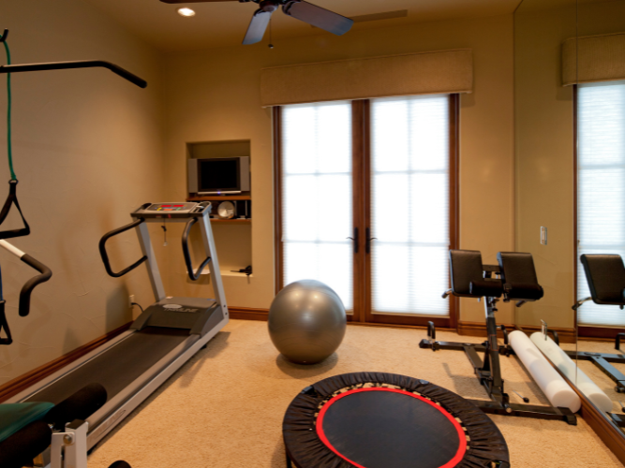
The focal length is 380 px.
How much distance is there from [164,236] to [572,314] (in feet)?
13.4

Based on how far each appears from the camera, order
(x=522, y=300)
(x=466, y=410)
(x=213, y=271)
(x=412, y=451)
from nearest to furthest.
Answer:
(x=412, y=451) → (x=466, y=410) → (x=522, y=300) → (x=213, y=271)

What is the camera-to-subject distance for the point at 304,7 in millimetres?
2283

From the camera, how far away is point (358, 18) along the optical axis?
11.9 feet

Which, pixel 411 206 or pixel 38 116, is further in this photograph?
pixel 411 206

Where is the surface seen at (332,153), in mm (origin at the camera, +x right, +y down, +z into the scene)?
(216, -902, 4260)

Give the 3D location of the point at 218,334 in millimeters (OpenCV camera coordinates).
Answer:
(-987, 1059, 3999)

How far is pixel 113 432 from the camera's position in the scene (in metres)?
2.28

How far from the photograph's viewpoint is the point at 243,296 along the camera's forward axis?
179 inches

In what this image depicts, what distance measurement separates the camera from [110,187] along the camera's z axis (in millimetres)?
3689

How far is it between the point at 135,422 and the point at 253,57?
12.4ft

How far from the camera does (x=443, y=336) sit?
392 cm

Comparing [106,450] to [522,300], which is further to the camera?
[522,300]

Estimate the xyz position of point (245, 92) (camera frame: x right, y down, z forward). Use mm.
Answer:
(-781, -1639, 4398)

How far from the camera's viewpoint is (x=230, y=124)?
4453mm

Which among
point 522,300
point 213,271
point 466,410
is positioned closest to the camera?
point 466,410

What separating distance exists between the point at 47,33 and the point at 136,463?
3.18 m

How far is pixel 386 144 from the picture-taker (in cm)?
413

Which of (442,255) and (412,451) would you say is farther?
(442,255)

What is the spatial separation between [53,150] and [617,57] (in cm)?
380

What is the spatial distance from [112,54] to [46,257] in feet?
6.83

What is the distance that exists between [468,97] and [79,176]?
3764 millimetres

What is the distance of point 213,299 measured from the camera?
3885 mm
